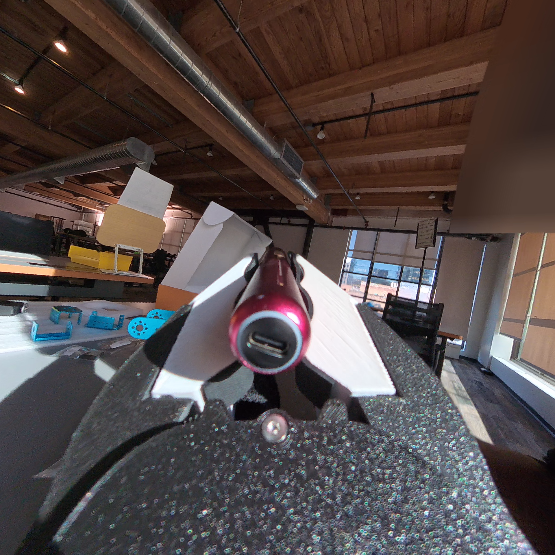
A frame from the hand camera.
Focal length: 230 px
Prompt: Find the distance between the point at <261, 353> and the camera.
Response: The point at <261, 353> sits 69 mm from the camera.

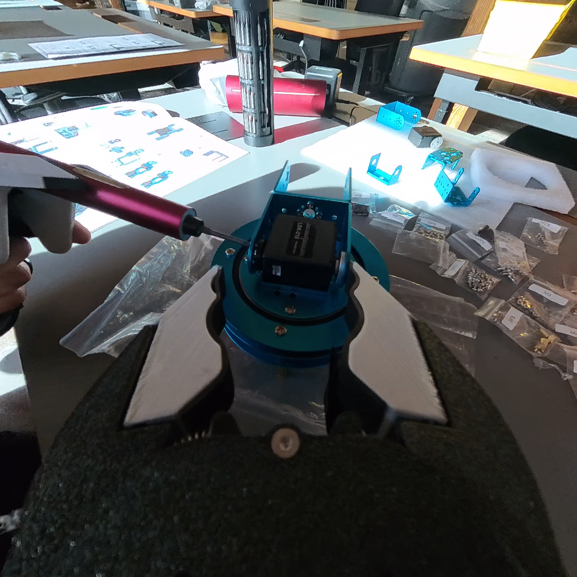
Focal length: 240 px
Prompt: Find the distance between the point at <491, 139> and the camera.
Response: The point at <491, 139> sits 2261 mm from the camera.

